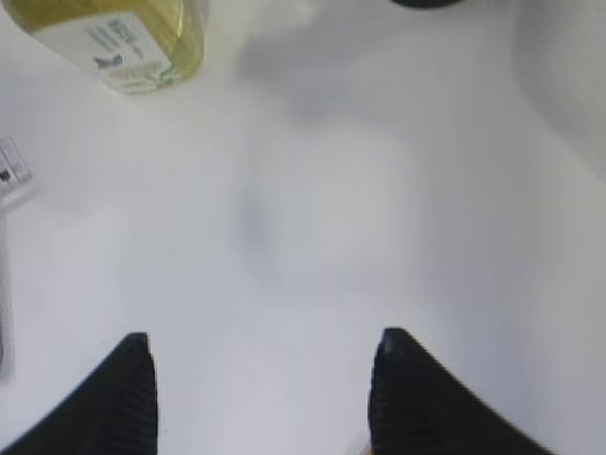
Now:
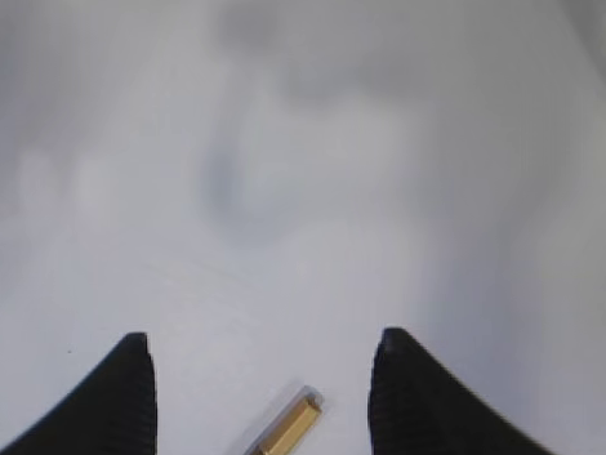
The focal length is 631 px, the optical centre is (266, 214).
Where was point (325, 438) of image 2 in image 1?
out of view
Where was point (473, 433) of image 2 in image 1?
on the gripper
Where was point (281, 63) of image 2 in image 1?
[315, 171]
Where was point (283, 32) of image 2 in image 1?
[313, 148]
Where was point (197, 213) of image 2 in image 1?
[261, 300]
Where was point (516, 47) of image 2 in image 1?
[501, 135]
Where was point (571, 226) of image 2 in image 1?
[576, 273]
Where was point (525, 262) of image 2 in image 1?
[542, 309]
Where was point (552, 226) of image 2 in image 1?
[559, 275]
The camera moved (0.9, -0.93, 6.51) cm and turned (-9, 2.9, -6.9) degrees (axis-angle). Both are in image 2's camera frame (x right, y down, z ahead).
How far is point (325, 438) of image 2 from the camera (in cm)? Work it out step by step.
Same point in image 1: out of view, so can't triangulate
Depth by eye ≈ 31.0 cm
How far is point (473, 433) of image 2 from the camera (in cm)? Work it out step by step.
Same point in image 1: it moves with the camera, so can't triangulate
Depth by eye ≈ 8.2 cm
